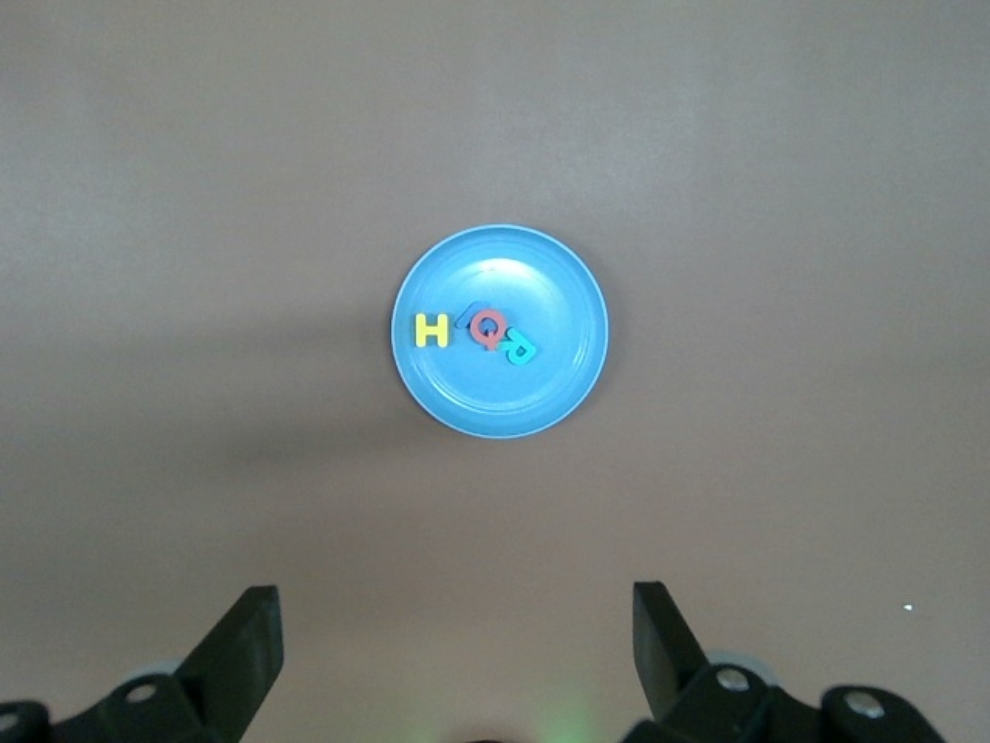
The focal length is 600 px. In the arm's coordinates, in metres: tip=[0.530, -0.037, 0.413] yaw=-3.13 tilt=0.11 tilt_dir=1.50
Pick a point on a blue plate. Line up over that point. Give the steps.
Blue plate: at (500, 318)
Spot straight below the gripper: (485, 342)
Error right in the image ≈ 0.013 m
Error up in the image ≈ 0.023 m
Image right, in the arm's axes = (cos(yaw), sin(yaw)) = (cos(-3.13), sin(-3.13)) = (-1.000, -0.012)
Image up, in the arm's axes = (-sin(yaw), cos(yaw)) = (0.012, -1.000)
Move = error right · image right + error up · image up = 0.013 · (-1.000, -0.012) + 0.023 · (0.012, -1.000) = (-0.013, -0.023) m
New position = tip + move = (0.530, -0.037) + (-0.013, -0.023) = (0.517, -0.060) m
Distance to move = √((-0.013)² + (-0.023)²) = 0.026 m
Lined up before moving (within 0.02 m)? 0.026 ≥ 0.02, so no
